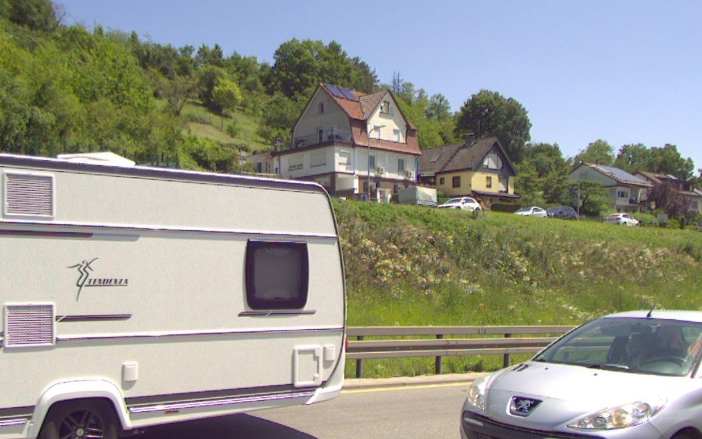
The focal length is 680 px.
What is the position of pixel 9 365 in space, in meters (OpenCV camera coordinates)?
(-2.67, 1.08, 4.98)

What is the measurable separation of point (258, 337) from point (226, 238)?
0.98 metres

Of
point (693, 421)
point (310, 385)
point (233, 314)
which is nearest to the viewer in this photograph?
point (693, 421)

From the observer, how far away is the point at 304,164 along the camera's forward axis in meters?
68.0

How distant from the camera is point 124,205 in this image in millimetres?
5718

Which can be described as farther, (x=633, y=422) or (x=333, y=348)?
(x=333, y=348)

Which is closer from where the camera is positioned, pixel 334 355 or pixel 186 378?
pixel 186 378

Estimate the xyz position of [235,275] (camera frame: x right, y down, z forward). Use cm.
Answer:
(-109, 50, 631)

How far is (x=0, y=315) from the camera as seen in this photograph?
4.96 meters

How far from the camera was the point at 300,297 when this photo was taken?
6.76 meters

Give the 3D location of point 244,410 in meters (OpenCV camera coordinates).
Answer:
(-1.00, 1.72, 6.25)

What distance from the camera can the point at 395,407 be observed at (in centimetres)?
902

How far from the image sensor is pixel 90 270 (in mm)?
5464

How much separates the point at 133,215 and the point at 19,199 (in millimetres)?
964

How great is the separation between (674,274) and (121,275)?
52071 millimetres

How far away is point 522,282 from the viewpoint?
33.7 metres

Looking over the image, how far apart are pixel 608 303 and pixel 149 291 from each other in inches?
1255

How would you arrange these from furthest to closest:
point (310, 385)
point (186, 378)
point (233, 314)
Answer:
point (310, 385)
point (233, 314)
point (186, 378)

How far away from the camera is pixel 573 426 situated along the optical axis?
6.03 meters

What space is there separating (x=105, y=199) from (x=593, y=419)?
4371 millimetres

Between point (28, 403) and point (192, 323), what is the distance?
1.59m

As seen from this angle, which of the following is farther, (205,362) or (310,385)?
(310,385)

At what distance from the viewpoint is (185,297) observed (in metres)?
5.98
